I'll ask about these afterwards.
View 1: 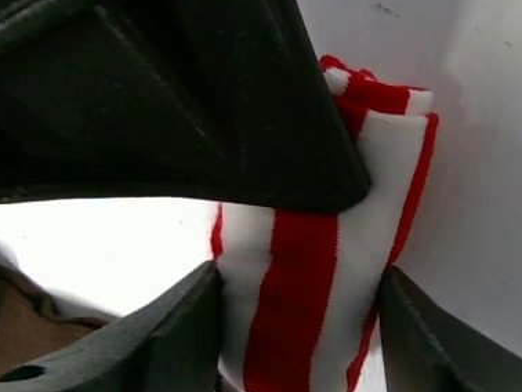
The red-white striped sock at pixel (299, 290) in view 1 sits 13 centimeters from the camera.
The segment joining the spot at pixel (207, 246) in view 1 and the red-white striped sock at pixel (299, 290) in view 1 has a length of 6 centimeters.
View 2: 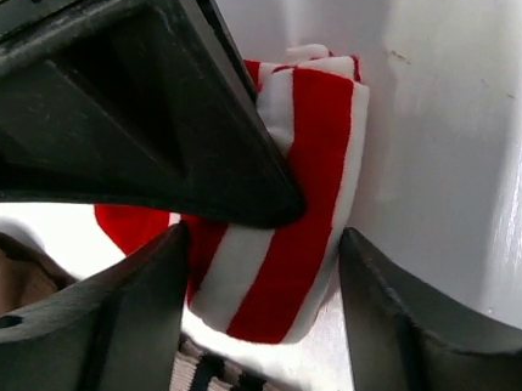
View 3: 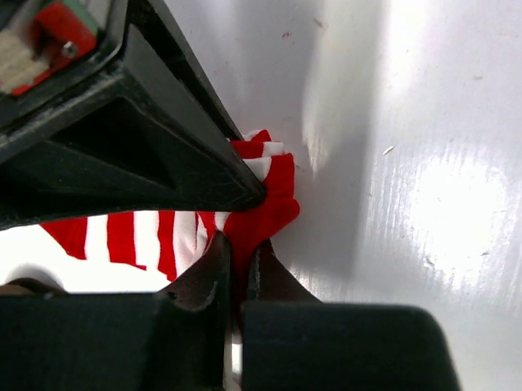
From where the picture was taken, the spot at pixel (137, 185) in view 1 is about 11 centimeters away.
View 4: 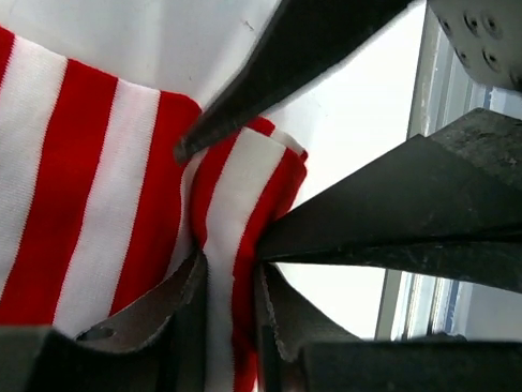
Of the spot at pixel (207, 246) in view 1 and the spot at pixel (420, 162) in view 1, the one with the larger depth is the spot at pixel (207, 246) in view 1.
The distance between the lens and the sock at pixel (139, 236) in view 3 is 18 centimeters.
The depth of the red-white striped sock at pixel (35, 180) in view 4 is 11 centimeters.
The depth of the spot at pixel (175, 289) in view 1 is 12 centimeters.
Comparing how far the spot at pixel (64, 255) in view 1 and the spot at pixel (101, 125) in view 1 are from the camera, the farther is the spot at pixel (64, 255) in view 1.
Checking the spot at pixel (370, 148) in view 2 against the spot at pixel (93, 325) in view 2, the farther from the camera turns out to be the spot at pixel (370, 148) in view 2.
